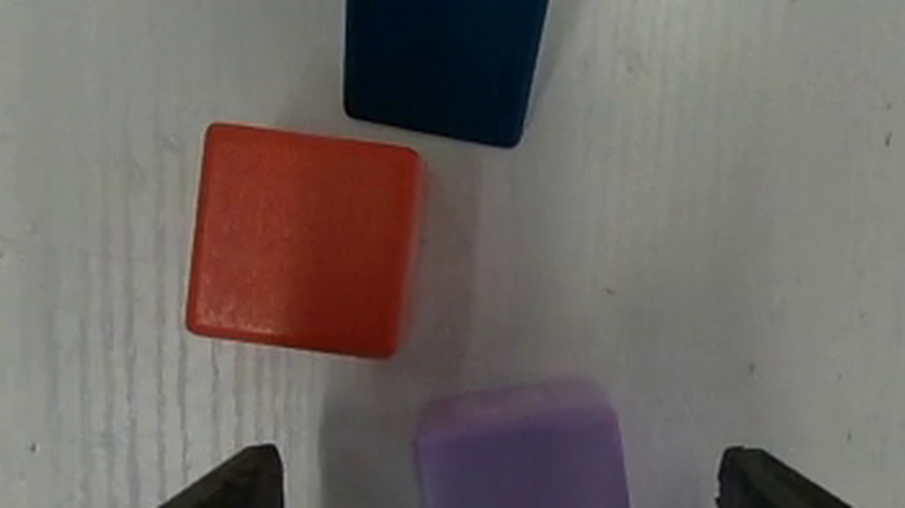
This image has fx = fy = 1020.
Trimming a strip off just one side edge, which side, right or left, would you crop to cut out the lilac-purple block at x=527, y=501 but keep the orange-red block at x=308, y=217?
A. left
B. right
B.
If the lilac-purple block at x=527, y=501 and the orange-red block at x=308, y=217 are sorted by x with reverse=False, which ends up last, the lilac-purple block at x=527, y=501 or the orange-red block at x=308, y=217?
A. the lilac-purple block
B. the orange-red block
A.
